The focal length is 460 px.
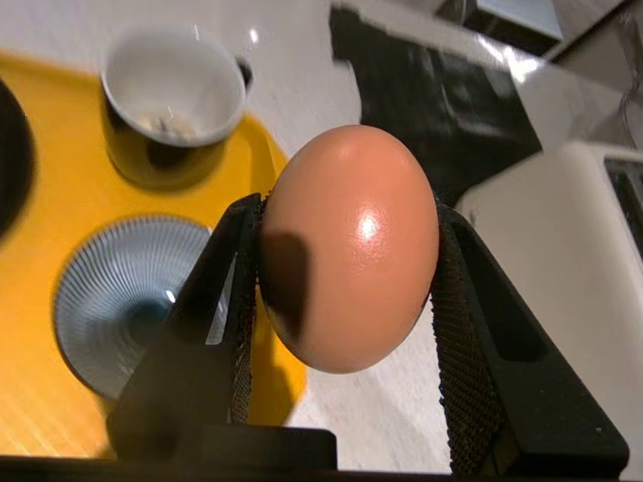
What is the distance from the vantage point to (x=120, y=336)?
265 mm

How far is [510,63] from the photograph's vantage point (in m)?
0.605

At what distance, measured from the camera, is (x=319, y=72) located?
0.438m

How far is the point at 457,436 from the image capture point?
0.304 feet

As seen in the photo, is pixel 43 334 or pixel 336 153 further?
pixel 43 334

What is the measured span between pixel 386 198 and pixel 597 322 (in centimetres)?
28.0

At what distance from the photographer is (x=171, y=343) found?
0.080 metres

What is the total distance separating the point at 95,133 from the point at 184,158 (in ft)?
0.261

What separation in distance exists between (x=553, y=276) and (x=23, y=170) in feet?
1.224

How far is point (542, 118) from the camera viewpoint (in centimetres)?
59.1

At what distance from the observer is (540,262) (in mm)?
358

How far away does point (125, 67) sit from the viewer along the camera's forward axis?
0.277m

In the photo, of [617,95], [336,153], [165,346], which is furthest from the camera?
[617,95]

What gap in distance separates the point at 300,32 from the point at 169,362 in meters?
0.433

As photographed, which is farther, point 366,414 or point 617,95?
point 617,95

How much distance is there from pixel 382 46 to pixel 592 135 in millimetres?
335

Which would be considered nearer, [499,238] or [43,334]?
[43,334]

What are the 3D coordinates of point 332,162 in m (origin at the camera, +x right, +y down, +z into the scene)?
(0.002, -0.018, 0.106)

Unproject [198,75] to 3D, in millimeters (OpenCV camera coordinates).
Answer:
(-84, -111, 303)

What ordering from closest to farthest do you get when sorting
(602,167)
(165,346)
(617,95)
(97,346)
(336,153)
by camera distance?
(165,346) → (336,153) → (97,346) → (602,167) → (617,95)

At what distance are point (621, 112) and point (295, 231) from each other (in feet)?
2.437

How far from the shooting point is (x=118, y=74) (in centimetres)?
27.3

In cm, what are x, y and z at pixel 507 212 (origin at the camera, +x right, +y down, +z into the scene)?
(15.2, -2.4, 38.6)
